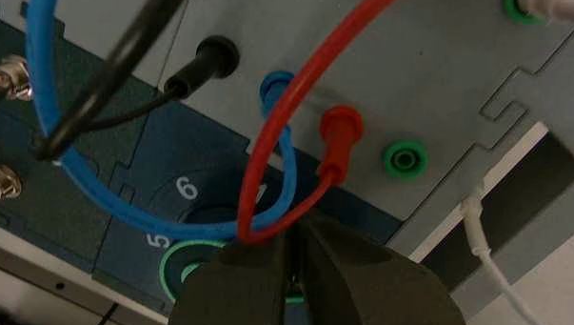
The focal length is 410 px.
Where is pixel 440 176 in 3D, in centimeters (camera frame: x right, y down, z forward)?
(4.9, 0.5, 13.3)

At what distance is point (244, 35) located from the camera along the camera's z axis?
0.399 ft

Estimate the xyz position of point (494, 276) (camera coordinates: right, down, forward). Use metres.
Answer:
(0.059, 0.033, 0.119)

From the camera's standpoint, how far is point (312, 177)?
14.2 centimetres

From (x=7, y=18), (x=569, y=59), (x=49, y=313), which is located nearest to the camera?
(x=569, y=59)

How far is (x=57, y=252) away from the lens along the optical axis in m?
0.186

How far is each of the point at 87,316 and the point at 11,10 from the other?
438mm

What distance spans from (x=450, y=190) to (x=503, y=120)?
2.7cm

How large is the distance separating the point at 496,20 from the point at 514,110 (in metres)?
0.027

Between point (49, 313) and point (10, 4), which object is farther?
point (49, 313)

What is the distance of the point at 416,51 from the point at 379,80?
0.043 feet

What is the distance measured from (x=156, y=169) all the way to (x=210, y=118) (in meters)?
0.032

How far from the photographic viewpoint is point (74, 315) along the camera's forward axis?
1.557ft

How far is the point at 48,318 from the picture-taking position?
486 millimetres

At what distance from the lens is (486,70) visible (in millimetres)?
115

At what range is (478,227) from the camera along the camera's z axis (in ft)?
0.422

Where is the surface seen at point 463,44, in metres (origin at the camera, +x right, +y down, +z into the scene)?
(0.049, -0.033, 0.113)

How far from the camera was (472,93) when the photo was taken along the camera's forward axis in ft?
0.391

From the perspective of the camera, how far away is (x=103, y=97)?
0.039 meters

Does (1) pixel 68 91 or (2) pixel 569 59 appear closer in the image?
(2) pixel 569 59

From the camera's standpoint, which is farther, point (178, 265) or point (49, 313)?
point (49, 313)

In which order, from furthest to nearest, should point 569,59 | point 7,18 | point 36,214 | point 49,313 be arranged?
point 49,313, point 36,214, point 7,18, point 569,59

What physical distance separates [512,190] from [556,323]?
165mm
